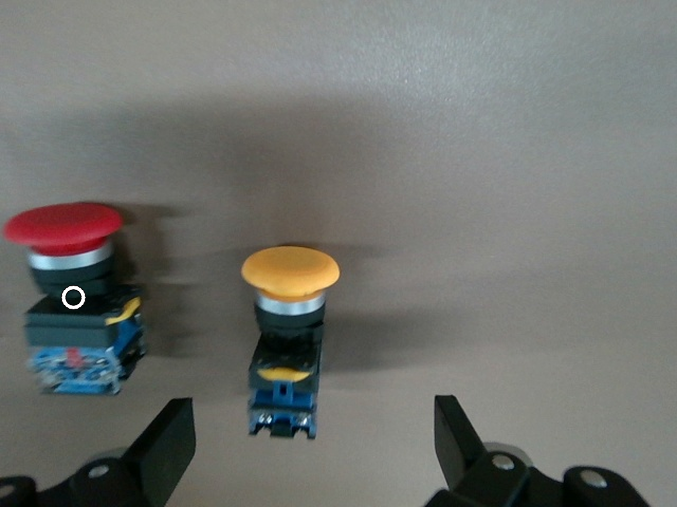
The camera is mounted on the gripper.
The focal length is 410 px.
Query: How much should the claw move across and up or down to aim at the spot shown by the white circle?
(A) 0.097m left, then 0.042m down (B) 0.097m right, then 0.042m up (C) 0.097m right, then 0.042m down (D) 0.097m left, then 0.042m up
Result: (D)
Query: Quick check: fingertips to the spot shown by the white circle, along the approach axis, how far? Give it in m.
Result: 0.006m
